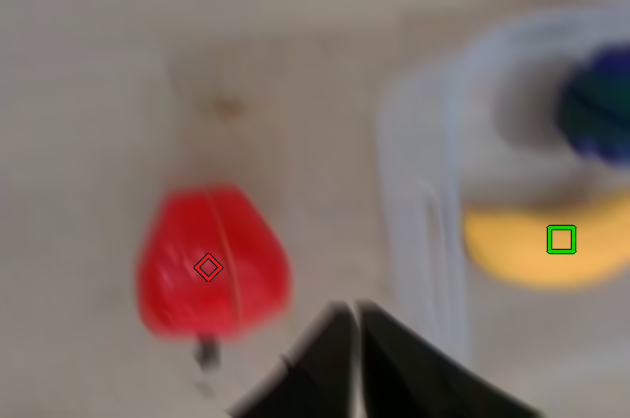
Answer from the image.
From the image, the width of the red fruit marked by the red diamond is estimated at 2.1 inches.
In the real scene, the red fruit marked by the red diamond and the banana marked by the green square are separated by 5.8 inches, point to point.
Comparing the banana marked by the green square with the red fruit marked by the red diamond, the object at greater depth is the banana.
